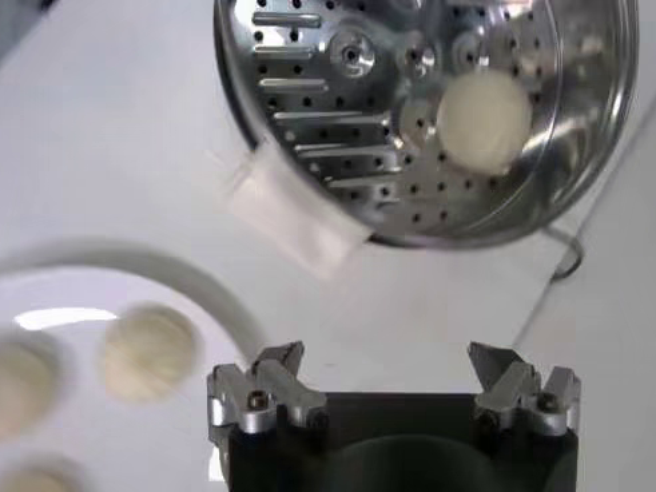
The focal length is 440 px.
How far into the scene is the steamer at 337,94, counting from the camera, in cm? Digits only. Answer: 32.2
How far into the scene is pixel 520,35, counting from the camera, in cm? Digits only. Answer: 35.3
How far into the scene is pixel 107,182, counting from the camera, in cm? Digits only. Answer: 42.5
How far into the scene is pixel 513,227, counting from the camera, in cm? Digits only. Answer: 28.4
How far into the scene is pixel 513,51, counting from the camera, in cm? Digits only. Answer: 35.1
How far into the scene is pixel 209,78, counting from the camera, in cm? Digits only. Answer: 44.4
